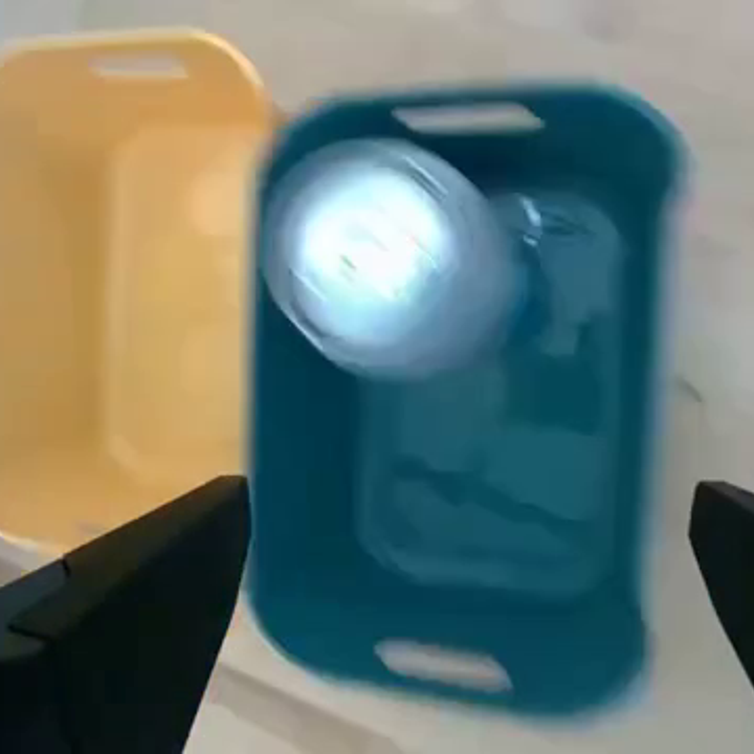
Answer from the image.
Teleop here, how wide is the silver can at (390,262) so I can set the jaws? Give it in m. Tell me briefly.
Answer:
The estimated width of the silver can at (390,262) is 0.060 m.
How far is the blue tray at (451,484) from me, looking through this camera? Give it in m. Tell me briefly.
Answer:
The blue tray at (451,484) appears at a camera distance of 0.302 m.
